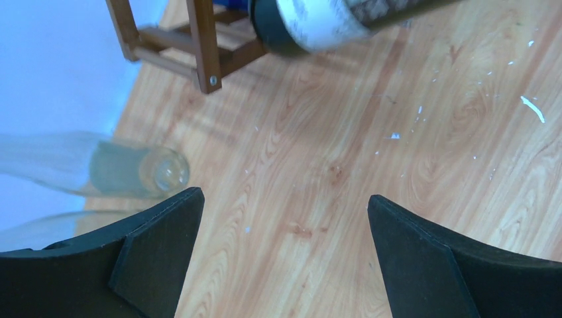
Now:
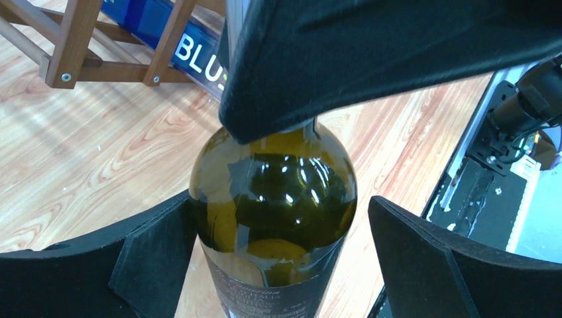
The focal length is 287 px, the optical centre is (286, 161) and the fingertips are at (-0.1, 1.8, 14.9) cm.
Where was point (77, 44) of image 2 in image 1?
[209, 45]
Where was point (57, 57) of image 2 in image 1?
[201, 65]
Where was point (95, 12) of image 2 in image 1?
[210, 6]
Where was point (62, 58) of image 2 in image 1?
[204, 64]
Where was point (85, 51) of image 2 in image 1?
[217, 49]
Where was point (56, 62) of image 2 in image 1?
[201, 70]
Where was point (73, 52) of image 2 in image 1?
[210, 55]
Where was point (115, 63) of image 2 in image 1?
[242, 47]
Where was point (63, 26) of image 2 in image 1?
[193, 33]
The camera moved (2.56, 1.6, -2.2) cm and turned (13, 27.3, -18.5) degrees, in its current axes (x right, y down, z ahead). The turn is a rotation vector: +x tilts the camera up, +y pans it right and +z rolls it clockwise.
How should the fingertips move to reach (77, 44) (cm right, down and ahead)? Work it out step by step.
Match in image 1: (209, 45)
Lens distortion: small
Corrected for the turn = (209, 45) rotated by (-13, -27.3, 18.5) degrees = (86, 52)
Parallax in x = 86 - 77 = 9 px, too small to triangulate
Depth: about 23.7 cm
Right of the camera: about -17.5 cm
Down from the camera: about -9.9 cm
From the fingertips = (right, down, depth) - fingertips = (-17.5, -9.9, 23.7) - (-0.1, 1.8, 14.9) = (-17.4, -11.7, 8.8) cm
Would closing now pinch that exact spot? no
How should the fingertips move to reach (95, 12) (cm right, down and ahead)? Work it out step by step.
Match in image 1: (210, 6)
Lens distortion: small, but the shift is too small to rely on once the turn is undone
Depth: about 23.3 cm
Right of the camera: about -15.7 cm
Down from the camera: about -12.3 cm
From the fingertips = (right, down, depth) - fingertips = (-15.7, -12.3, 23.3) - (-0.1, 1.8, 14.9) = (-15.6, -14.1, 8.4) cm
Would closing now pinch that exact spot? no
